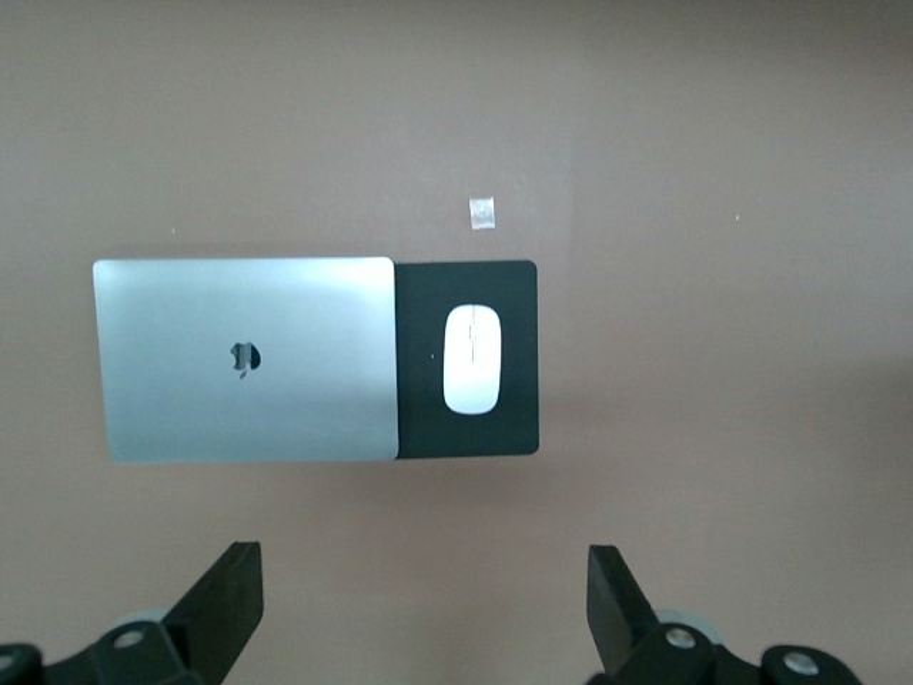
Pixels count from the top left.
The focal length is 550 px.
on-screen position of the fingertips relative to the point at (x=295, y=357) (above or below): below
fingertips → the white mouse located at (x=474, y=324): 42.0 centimeters
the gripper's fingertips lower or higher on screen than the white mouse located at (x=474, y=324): lower
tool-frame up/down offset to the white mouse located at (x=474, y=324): up 5.1 centimeters
